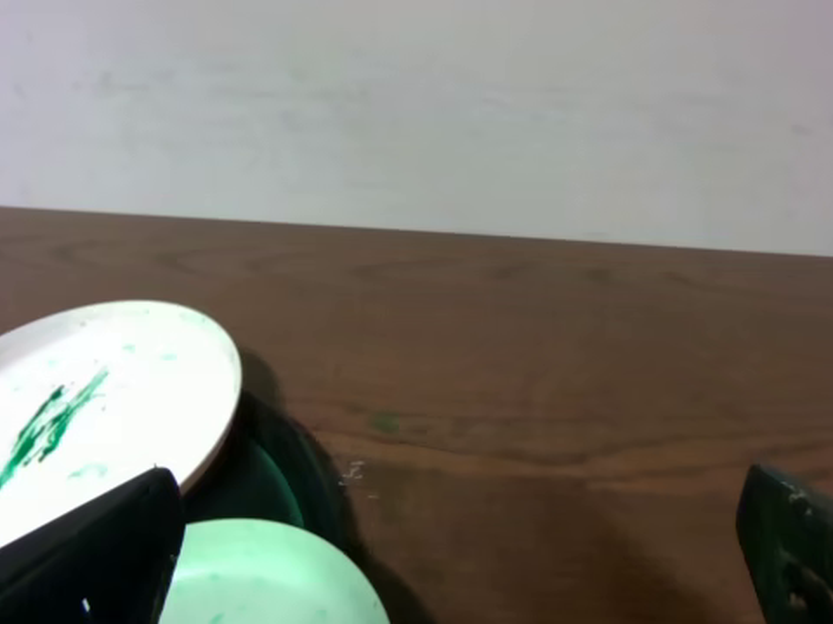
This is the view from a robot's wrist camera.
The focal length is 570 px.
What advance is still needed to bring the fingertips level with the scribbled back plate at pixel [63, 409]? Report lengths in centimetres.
19.9 centimetres
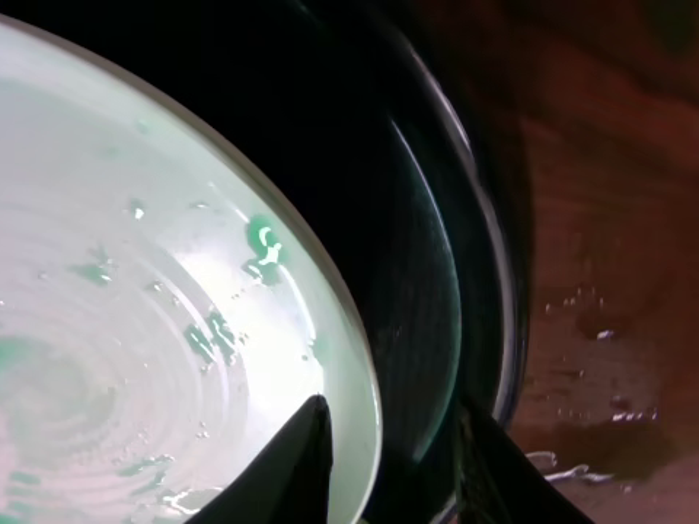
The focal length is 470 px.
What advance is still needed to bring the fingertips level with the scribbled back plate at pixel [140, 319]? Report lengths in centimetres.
2.8 centimetres
